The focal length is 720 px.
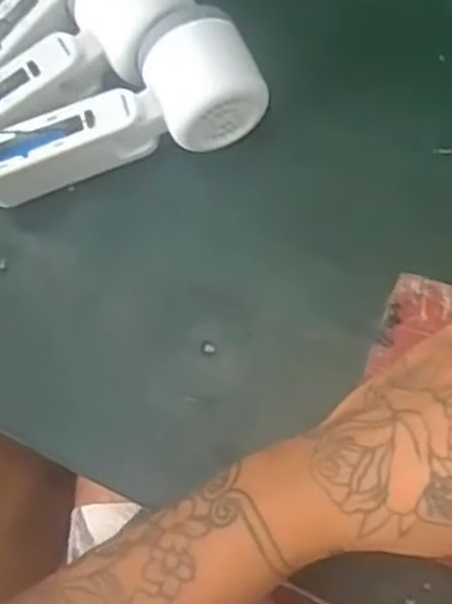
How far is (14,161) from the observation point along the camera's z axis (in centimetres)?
40.0

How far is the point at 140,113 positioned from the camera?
399 millimetres

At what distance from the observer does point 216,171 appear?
0.421 meters

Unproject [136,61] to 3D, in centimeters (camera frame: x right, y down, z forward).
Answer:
(-4.7, -12.8, 41.5)

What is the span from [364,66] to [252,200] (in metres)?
0.107

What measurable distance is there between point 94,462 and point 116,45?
22.7 cm

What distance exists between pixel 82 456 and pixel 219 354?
0.305 feet

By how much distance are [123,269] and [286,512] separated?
185 mm

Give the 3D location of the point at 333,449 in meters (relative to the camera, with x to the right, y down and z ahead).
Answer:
(0.045, 0.062, 0.293)

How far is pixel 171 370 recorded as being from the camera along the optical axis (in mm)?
405

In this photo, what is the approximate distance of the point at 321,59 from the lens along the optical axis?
0.439 m

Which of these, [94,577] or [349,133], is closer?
[94,577]

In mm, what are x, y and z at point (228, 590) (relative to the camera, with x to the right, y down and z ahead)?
(1, 119, 286)

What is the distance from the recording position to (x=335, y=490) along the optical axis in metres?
0.283

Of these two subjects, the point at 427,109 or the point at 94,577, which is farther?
the point at 427,109

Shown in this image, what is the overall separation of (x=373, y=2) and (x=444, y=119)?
0.276 ft

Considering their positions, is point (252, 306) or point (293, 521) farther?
point (252, 306)

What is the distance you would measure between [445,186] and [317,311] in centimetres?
10.3

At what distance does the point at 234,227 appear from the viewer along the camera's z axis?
412 mm

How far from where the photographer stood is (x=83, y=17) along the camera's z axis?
1.378 feet

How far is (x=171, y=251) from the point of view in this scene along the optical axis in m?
0.415
